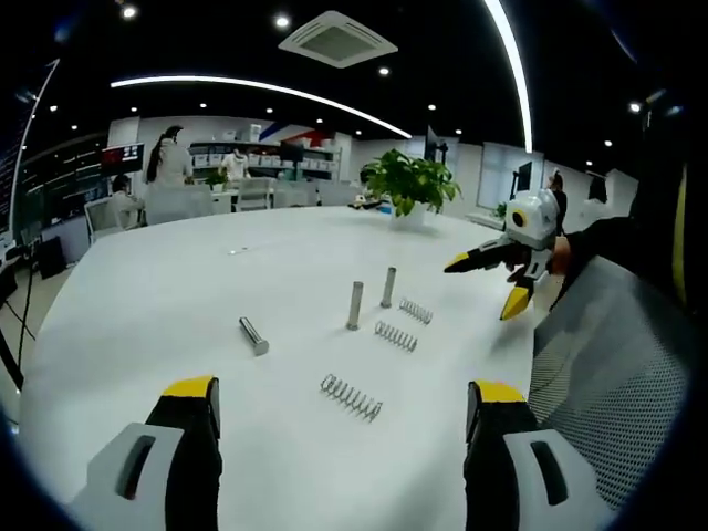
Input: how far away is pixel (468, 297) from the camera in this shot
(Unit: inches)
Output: Approx. 15.3 in.
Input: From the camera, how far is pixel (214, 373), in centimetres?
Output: Approx. 17.8 cm.
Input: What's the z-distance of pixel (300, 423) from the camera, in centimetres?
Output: Approx. 14.9 cm.
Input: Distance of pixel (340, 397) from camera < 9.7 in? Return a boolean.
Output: True
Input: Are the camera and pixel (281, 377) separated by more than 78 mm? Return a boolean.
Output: True
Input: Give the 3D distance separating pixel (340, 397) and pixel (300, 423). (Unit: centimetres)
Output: Approx. 4.2 cm.
